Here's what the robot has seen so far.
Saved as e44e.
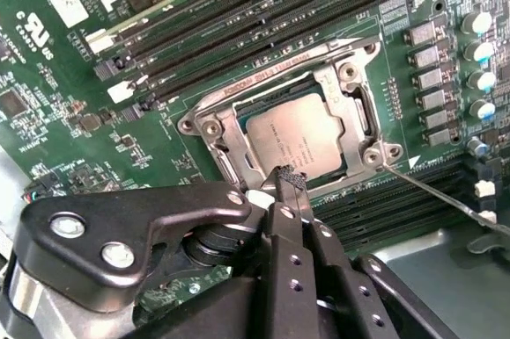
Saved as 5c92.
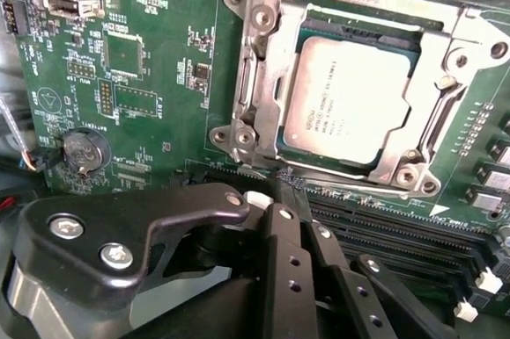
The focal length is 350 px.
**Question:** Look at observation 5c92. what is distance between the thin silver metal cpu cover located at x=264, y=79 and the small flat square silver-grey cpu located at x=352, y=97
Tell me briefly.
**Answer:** ~0.03 m

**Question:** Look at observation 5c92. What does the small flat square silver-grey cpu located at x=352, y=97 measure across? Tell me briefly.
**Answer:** Somewhere near 0.04 m.

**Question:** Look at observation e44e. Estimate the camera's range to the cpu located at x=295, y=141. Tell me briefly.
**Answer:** Somewhere near 0.17 m.

